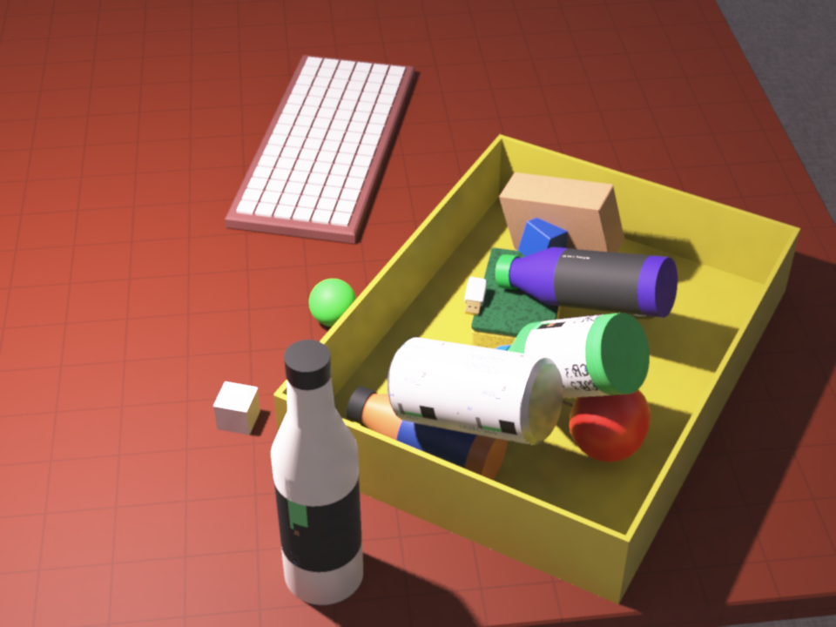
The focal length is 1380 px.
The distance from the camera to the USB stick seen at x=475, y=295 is 1.21 metres.
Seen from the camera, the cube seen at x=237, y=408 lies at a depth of 1.13 metres.
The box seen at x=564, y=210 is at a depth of 1.22 metres.
